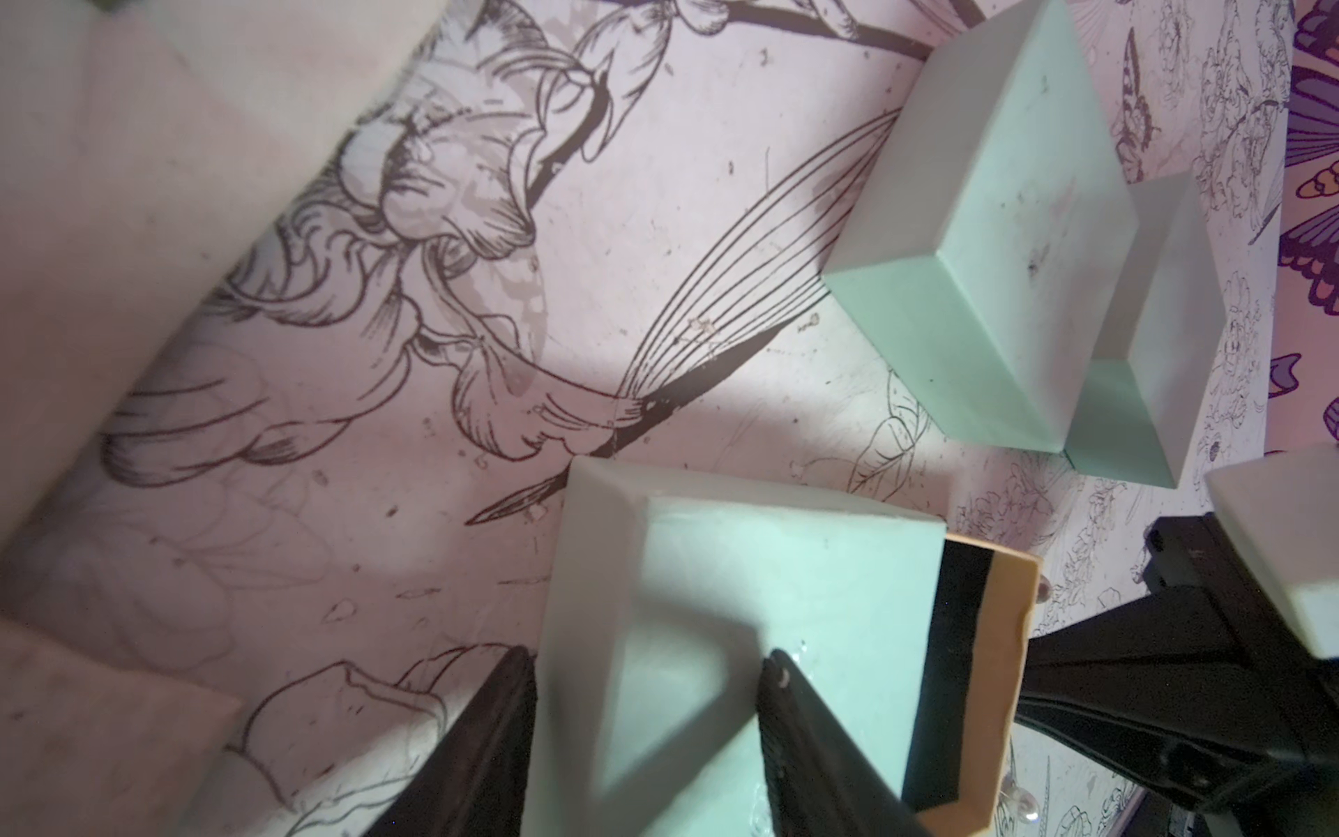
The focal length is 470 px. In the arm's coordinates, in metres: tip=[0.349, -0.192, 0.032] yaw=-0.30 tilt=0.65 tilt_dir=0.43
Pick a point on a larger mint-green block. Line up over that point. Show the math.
Larger mint-green block: at (983, 245)
Going straight down, the gripper lands at: (647, 676)
Offset right in the image ≈ 0.090 m
Offset up in the image ≈ 0.089 m
Image right, in the arm's axes = (cos(yaw), sin(yaw)) = (cos(-0.30), sin(-0.30)) = (0.955, -0.296)
Image up, in the arm's axes = (-sin(yaw), cos(yaw)) = (0.296, 0.955)
Move = offset right × image right + offset up × image up = 0.090 × (0.955, -0.296) + 0.089 × (0.296, 0.955) = (0.112, 0.058) m
Target = tip + move = (0.349, -0.192) + (0.112, 0.058) = (0.461, -0.134) m
Distance to move = √(0.112² + 0.058²) = 0.126 m
Lined up to begin with (within 0.02 m)? 0.126 ≥ 0.02, so no
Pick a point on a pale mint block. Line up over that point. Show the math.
Pale mint block: at (1132, 431)
Going straight down, the gripper lands at: (647, 676)
Offset right in the image ≈ 0.231 m
Offset up in the image ≈ 0.036 m
Image right, in the arm's axes = (cos(yaw), sin(yaw)) = (cos(-0.30), sin(-0.30)) = (0.955, -0.296)
Image up, in the arm's axes = (-sin(yaw), cos(yaw)) = (0.296, 0.955)
Move = offset right × image right + offset up × image up = 0.231 × (0.955, -0.296) + 0.036 × (0.296, 0.955) = (0.231, -0.034) m
Target = tip + move = (0.349, -0.192) + (0.231, -0.034) = (0.580, -0.226) m
Distance to move = √(0.231² + (-0.034)²) = 0.233 m
Lined up to begin with (within 0.02 m)? 0.233 ≥ 0.02, so no
